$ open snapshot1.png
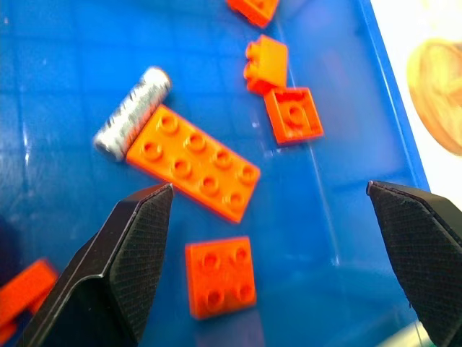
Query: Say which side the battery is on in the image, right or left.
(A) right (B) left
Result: (B) left
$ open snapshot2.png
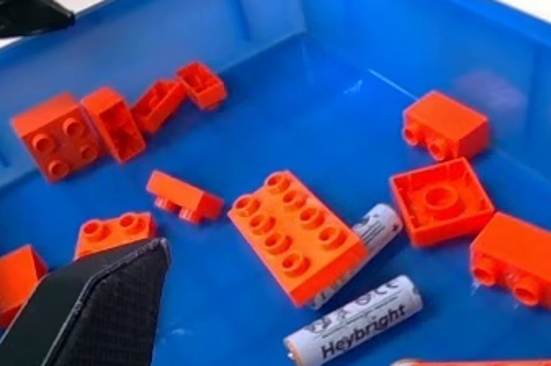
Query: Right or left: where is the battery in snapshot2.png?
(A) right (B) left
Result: (A) right
